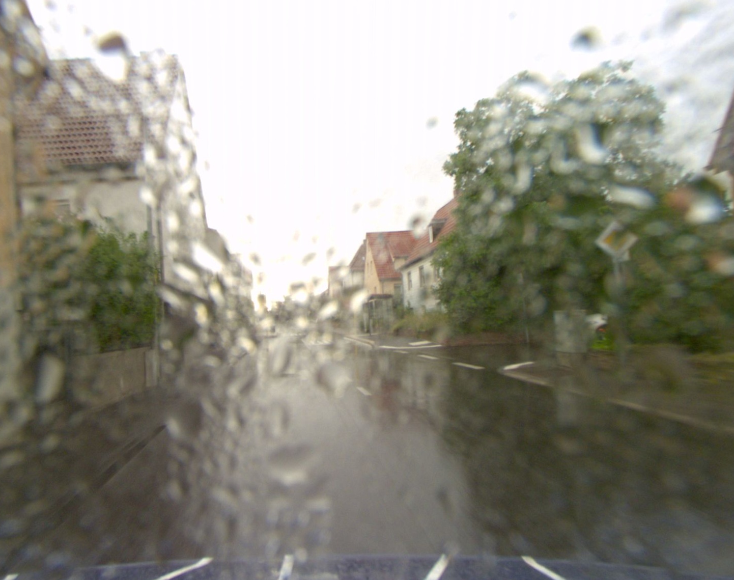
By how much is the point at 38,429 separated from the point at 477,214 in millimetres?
23418

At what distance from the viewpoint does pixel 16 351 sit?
16.4ft

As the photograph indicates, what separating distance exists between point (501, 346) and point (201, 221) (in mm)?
13287

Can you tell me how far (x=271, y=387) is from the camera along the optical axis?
436 inches

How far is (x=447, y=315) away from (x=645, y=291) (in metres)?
13.7

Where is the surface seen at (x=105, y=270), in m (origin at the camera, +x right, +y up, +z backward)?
(-4.63, 0.35, -7.51)

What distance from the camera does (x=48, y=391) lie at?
5967 mm

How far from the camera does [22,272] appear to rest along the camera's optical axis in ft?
20.5

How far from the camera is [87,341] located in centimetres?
695

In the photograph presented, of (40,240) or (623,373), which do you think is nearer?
(40,240)

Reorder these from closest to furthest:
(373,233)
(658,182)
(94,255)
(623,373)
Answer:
(94,255) → (623,373) → (658,182) → (373,233)

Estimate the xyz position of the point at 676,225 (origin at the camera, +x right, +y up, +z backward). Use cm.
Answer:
(1075, 220, -1901)

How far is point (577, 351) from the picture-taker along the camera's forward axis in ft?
37.2

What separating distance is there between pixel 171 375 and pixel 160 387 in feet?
9.71

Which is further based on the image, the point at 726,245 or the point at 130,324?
the point at 726,245

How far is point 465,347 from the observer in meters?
20.3

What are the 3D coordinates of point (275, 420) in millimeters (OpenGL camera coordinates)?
(-1549, -2147, -7308)

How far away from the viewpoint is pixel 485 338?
20402 millimetres

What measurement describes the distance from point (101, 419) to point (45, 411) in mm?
914

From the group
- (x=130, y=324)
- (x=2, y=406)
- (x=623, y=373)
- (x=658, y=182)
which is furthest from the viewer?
(x=658, y=182)

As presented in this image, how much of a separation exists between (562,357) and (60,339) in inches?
423

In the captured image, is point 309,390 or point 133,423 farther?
point 309,390

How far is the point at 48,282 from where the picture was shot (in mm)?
5947
